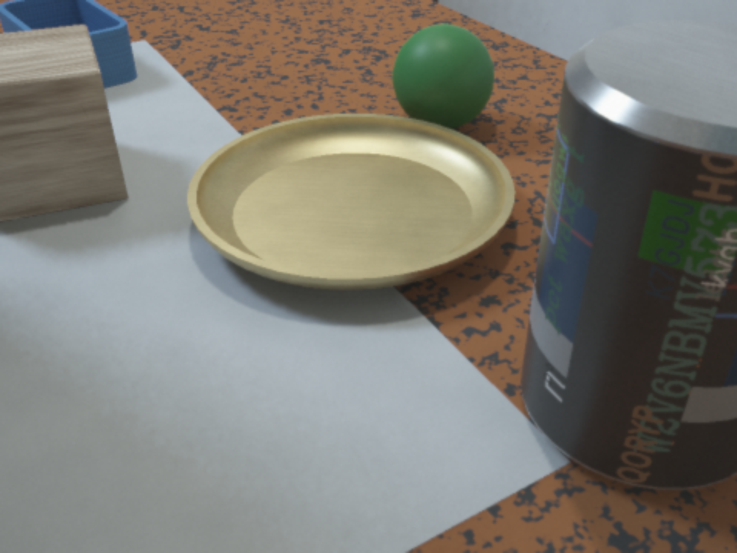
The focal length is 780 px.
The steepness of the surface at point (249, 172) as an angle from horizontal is 26°.
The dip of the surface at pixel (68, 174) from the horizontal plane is 90°.
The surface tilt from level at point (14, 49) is 0°.
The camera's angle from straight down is 53°.
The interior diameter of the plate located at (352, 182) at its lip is 12.6 cm.
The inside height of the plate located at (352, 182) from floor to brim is 1.2 cm.
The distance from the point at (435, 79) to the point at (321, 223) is 9.8 cm.
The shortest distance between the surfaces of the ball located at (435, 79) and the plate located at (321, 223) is 0.9 cm.
